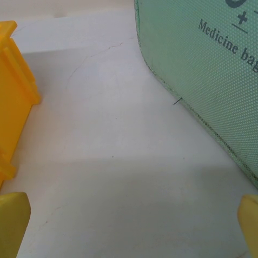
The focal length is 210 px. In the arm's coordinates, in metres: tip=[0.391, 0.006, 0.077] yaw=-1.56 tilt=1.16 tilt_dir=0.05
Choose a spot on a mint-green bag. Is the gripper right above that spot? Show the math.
Mint-green bag: pixel (230, 69)
Where the gripper would land: (141, 237)
Error right in the picture ≈ 0.059 m
Error up in the picture ≈ 0.075 m
Picture right, in the arm's axes = (cos(yaw), sin(yaw)) = (cos(-1.56), sin(-1.56)) = (0.011, -1.000)
Picture up, in the arm's axes = (-sin(yaw), cos(yaw)) = (1.000, 0.011)
Move = error right × picture right + error up × picture up = 0.059 × (0.011, -1.000) + 0.075 × (1.000, 0.011) = (0.076, -0.058) m
Goal = tip + move = (0.391, 0.006) + (0.076, -0.058) = (0.467, -0.052) m
Distance to move = √(0.076² + (-0.058)²) = 0.096 m
Lined up (within 0.02 m)? 0.096 ≥ 0.02, so no
